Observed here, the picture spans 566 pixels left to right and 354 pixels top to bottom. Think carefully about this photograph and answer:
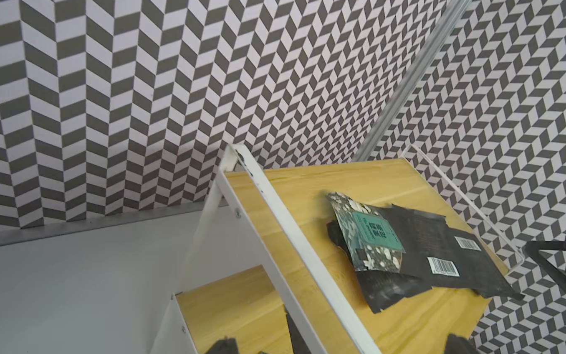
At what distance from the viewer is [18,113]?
0.374 m

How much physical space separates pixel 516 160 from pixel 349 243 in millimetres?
629

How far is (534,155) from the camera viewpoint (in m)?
0.561

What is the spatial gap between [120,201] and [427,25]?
2.539ft

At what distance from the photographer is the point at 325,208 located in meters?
0.246

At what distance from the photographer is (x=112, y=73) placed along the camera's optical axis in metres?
0.391

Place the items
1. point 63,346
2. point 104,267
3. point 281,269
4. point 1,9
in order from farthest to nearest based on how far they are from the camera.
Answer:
point 104,267, point 63,346, point 1,9, point 281,269

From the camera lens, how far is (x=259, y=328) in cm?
32.0

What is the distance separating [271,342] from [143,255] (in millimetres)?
298

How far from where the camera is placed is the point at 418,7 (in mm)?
607

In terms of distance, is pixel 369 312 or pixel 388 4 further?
pixel 388 4

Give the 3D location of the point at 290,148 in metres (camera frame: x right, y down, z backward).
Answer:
(0.025, -0.066, -0.723)

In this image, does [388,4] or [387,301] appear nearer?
[387,301]

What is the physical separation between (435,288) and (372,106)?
0.641 meters

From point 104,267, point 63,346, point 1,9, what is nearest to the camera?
point 1,9

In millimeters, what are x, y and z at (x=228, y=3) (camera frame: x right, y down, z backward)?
(-72, -225, -403)

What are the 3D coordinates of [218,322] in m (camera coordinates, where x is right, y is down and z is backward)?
(-0.066, 0.144, -0.308)

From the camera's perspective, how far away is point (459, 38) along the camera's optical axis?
25.56 inches

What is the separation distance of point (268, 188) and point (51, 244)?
0.439m

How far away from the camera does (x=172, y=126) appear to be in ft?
1.606

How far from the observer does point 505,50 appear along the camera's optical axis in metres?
0.580

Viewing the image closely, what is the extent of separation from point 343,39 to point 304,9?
125 mm

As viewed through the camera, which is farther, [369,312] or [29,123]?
[29,123]
